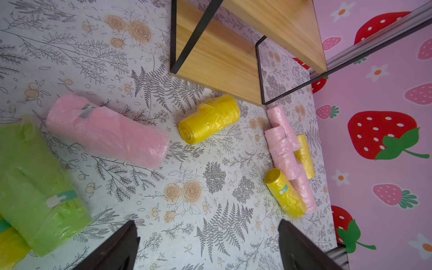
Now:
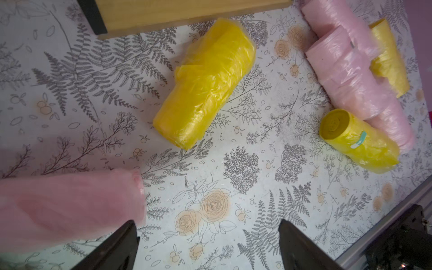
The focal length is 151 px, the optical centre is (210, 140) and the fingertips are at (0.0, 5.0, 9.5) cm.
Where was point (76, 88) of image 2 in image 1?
[147, 88]
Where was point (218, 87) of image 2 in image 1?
[219, 120]
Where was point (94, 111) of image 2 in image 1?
[150, 102]
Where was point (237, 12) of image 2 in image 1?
[235, 96]
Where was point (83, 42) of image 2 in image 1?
[160, 71]
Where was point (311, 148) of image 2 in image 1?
[258, 187]
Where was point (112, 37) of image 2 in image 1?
[174, 76]
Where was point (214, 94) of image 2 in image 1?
[217, 122]
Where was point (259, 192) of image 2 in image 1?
[220, 197]
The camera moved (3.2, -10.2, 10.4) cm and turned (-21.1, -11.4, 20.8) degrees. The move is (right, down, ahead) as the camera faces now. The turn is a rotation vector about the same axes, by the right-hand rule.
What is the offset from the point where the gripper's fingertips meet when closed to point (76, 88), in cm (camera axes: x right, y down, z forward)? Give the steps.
Match in image 1: (147, 88)
Lens distortion: small
With the camera's turn undone = (147, 88) rotated by (21.1, 11.4, -20.8) degrees = (146, 48)
Disparity in x = 146 - 76 = 70 px
Pixels from centre = 146 - 210 = -64 px
Depth = (focal length · move right - pixels from centre · move ahead) / disparity = (151 · 3.2 - (-64) · 10.4) / 70 = (483.2 - (-665.6)) / 70 = 1148.8 / 70 = 16.4 cm
Right of the camera ≈ -14.6 cm
Down from the camera ≈ -5.2 cm
From the fingertips = (right, down, depth) - fingertips = (-14.6, -5.2, 16.4) - (0.0, 5.0, 9.5) = (-14.6, -10.2, 6.9) cm
Between the fingers? no
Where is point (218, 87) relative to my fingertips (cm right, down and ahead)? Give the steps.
Match in image 1: (219, 120)
Lens distortion: small
With the camera's turn undone = (219, 120) rotated by (21.1, 11.4, -20.8) degrees = (233, 49)
Disparity in y = 49 - 87 = -38 px
Pixels from centre = 49 - 140 = -91 px
Depth = (focal length · move down - pixels from centre · move ahead) / disparity = (151 · (-10.2) - (-91) · 10.4) / (-38) = (-1540.2 - (-946.4)) / (-38) = -593.8 / (-38) = 15.6 cm
Right of the camera ≈ 0.8 cm
Down from the camera ≈ -5.1 cm
From the fingertips = (right, down, depth) - fingertips = (0.8, -5.1, 15.6) - (0.0, 5.0, 9.5) = (0.8, -10.1, 6.1) cm
Between the fingers? no
